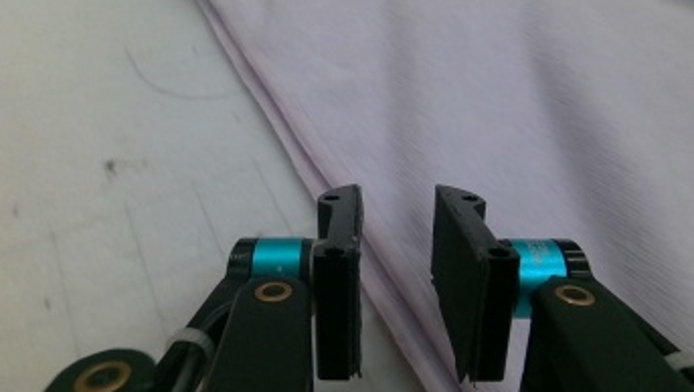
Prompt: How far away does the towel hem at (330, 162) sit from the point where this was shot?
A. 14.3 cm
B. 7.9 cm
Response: A

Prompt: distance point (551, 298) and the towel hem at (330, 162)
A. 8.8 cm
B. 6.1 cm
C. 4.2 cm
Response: A

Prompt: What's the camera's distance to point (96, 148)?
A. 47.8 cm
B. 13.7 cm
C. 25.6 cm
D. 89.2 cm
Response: B

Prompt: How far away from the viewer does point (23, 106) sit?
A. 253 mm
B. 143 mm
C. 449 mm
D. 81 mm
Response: B

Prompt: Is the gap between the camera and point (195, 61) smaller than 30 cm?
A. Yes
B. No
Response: A

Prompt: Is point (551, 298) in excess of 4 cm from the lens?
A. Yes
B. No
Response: A

